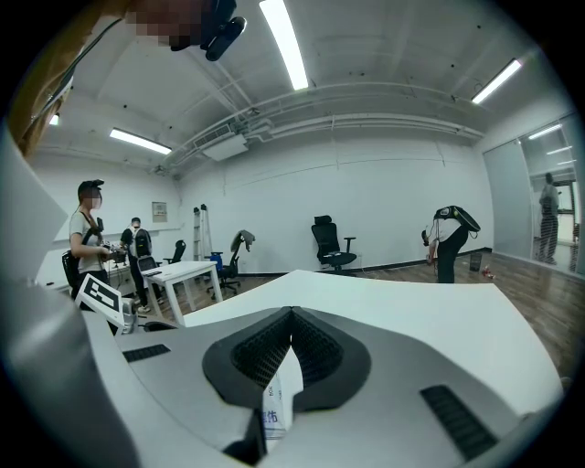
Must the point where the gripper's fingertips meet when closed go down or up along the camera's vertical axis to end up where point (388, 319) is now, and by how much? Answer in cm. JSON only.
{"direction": "down", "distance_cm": 15.6}

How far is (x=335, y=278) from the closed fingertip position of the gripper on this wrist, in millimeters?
573

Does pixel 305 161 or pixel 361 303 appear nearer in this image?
pixel 361 303

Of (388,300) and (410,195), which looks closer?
(388,300)

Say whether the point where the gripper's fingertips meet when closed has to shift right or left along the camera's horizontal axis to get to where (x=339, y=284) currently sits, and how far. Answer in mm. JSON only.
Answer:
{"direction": "right", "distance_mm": 200}

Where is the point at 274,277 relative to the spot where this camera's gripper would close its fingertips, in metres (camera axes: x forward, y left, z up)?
(2.692, 0.386, -0.749)

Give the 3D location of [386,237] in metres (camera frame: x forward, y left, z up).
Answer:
(2.327, -1.745, 0.032)

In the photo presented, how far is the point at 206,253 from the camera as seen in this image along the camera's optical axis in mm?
3033

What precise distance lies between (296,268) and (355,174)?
2.150m

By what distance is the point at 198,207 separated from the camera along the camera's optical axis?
310.0 centimetres

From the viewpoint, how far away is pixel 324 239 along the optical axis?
236.2cm

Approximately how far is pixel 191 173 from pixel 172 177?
0.607 m

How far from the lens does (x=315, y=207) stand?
2548 mm

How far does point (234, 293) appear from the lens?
2.177m

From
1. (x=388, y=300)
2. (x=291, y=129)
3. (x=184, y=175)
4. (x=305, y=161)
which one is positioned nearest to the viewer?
(x=388, y=300)

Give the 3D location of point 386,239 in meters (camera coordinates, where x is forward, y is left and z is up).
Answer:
(2.333, -1.749, -0.020)

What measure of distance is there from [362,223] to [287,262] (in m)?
1.636

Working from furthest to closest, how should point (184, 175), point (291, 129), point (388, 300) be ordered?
point (184, 175) > point (291, 129) > point (388, 300)

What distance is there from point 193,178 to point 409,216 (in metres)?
5.136

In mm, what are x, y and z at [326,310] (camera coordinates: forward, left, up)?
(386, -100, -216)

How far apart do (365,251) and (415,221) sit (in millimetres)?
1188

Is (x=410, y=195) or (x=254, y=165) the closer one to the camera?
(x=410, y=195)

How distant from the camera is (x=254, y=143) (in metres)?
2.657

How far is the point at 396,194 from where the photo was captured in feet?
7.201

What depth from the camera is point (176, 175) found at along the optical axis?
3060 mm

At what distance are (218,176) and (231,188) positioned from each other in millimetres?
529

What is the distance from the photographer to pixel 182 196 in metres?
3.219
